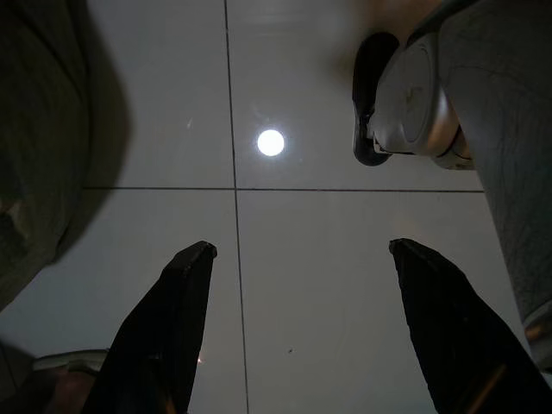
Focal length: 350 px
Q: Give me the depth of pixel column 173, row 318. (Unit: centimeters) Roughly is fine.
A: 7 centimeters
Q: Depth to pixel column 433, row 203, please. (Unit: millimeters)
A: 586 millimeters
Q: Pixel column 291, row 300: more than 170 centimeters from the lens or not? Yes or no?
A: no
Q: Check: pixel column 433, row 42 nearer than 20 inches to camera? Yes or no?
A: yes
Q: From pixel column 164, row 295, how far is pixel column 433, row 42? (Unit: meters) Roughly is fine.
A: 0.20 meters
